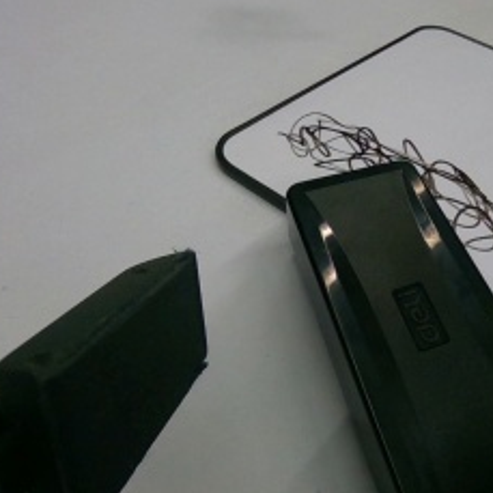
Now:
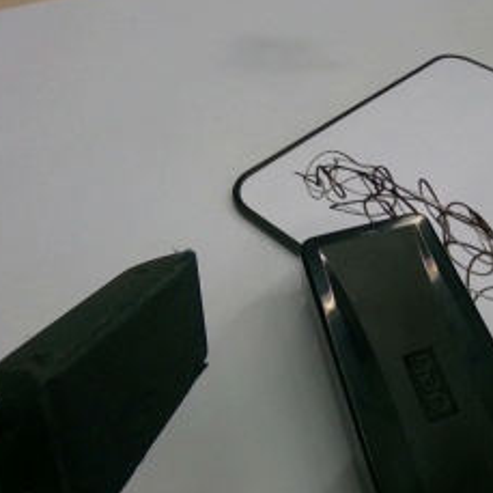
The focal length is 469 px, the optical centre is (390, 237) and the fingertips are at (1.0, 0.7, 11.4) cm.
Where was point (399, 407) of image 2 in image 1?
[390, 339]
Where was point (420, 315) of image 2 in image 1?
[410, 253]
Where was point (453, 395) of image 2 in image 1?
[443, 327]
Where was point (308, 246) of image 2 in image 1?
[294, 192]
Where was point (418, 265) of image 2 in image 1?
[406, 207]
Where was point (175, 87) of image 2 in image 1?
[153, 53]
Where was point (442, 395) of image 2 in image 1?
[432, 326]
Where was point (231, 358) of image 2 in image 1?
[221, 309]
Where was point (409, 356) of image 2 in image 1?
[398, 291]
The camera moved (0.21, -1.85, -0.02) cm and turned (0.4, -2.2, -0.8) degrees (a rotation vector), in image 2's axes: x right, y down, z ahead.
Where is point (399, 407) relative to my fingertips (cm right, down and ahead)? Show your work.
In image 1: (390, 339)
Lens distortion: small
With the camera's turn undone = (390, 339) rotated by (-0.4, 2.2, 0.8) degrees = (407, 343)
Parallax in y = 343 - 407 = -64 px
Pixels from centre = 343 - 237 = 106 px
Depth = (focal length · move down - pixels from centre · move ahead) / parallax = (469 · (-1.85) - 106 · (-0.02)) / (-64) = (-867.65 - (-2.12)) / (-64) = -865.53 / (-64) = 13.5 cm
Right of the camera = (x - centre x) · depth / focal length = (399 - 390) · 13.5 / 469 = 0.3 cm
Down from the camera = (y - centre y) · depth / focal length = (407 - 237) · 13.5 / 469 = 4.9 cm
From the fingertips = (right, down, depth) - fingertips = (0.3, 4.9, 13.5) - (1.0, 0.7, 11.4) = (-0.7, 4.2, 2.1) cm
Between the fingers? no
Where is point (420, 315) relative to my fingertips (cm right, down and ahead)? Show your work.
In image 1: (410, 253)
Lens distortion: small
With the camera's turn undone = (410, 253) rotated by (-0.4, 2.2, 0.8) degrees = (428, 257)
Parallax in y = 257 - 315 = -58 px
Pixels from centre = 257 - 237 = 20 px
Depth = (focal length · move down - pixels from centre · move ahead) / parallax = (469 · (-1.85) - 20 · (-0.02)) / (-58) = (-867.65 - (-0.4)) / (-58) = -867.25 / (-58) = 15.0 cm
Right of the camera = (x - centre x) · depth / focal length = (420 - 390) · 15.0 / 469 = 1.0 cm
Down from the camera = (y - centre y) · depth / focal length = (315 - 237) · 15.0 / 469 = 2.5 cm
From the fingertips = (right, down, depth) - fingertips = (1.0, 2.5, 15.0) - (1.0, 0.7, 11.4) = (0.0, 1.8, 3.6) cm
Between the fingers? no
